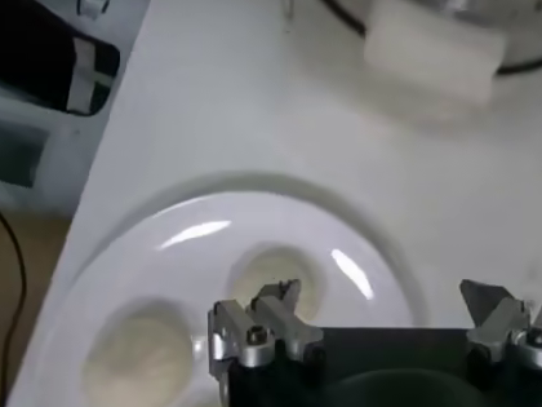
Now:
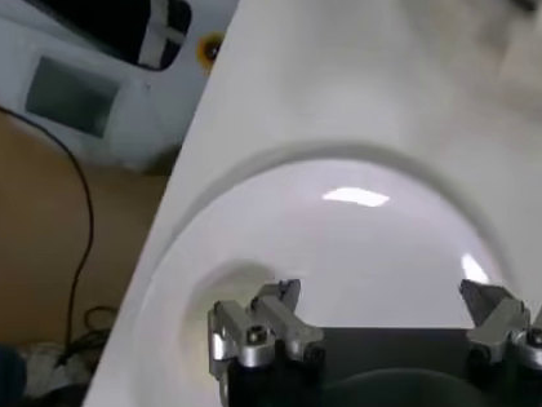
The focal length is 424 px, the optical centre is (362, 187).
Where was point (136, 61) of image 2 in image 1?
[64, 108]
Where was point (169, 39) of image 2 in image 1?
[98, 83]
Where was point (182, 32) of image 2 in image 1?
[110, 76]
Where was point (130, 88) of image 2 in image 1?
[60, 135]
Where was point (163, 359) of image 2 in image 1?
[71, 406]
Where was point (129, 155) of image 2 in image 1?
[64, 203]
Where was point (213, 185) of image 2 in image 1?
[118, 226]
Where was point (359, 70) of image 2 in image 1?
[256, 104]
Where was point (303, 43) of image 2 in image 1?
[201, 82]
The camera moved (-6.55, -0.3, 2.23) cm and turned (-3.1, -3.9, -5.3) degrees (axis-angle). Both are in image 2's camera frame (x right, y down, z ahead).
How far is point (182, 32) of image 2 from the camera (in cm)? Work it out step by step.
In image 1: (110, 76)
Lens distortion: small
Without the rotation = (110, 76) rotated by (3.1, 3.9, 5.3) degrees = (156, 34)
Disparity in x = 156 − 182 = -26 px
Pixels from centre = 156 − 362 = -206 px
Depth = (focal length × move right − pixels from centre × move ahead) ÷ disparity = (424 × (-6.55) − (-206) × 2.23) ÷ (-26) = (-2777.2 − (-459.38)) ÷ (-26) = -2317.82 ÷ (-26) = 89.1 cm
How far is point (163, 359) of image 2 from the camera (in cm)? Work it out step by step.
In image 1: (71, 406)
Lens distortion: small
Without the rotation = (71, 406) rotated by (3.1, 3.9, 5.3) degrees = (101, 345)
Disparity in x = 101 − 163 = -62 px
Pixels from centre = 101 − 362 = -261 px
Depth = (focal length × move right − pixels from centre × move ahead) ÷ disparity = (424 × (-6.55) − (-261) × 2.23) ÷ (-62) = (-2777.2 − (-582.03)) ÷ (-62) = -2195.17 ÷ (-62) = 35.4 cm
